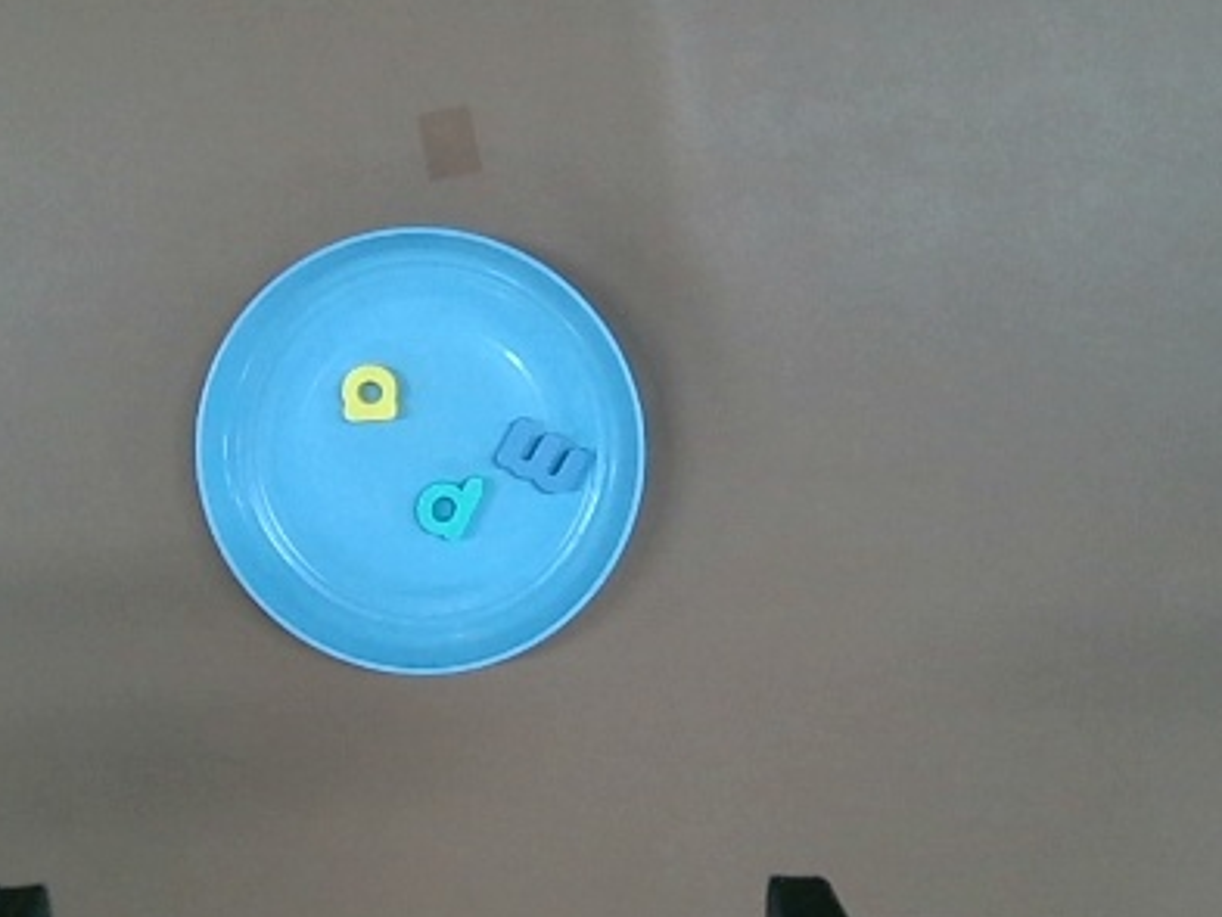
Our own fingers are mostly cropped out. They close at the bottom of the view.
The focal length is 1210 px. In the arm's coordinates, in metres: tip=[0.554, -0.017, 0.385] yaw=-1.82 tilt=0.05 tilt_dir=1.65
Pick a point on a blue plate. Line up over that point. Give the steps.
Blue plate: pixel (303, 533)
Spot straight below the gripper: (508, 496)
Error right in the picture ≈ -0.094 m
Error up in the picture ≈ -0.015 m
Picture right, in the arm's axes = (cos(yaw), sin(yaw)) = (cos(-1.82), sin(-1.82)) = (-0.247, -0.969)
Picture up, in the arm's axes = (-sin(yaw), cos(yaw)) = (0.969, -0.247)
Move = error right · picture right + error up · picture up = -0.094 · (-0.247, -0.969) + (-0.015) · (0.969, -0.247) = (0.009, 0.095) m
Target = tip + move = (0.554, -0.017) + (0.009, 0.095) = (0.563, 0.078) m
Length of the move = √(0.009² + 0.095²) = 0.095 m
Already lined up (within 0.02 m)? 0.095 ≥ 0.02, so no
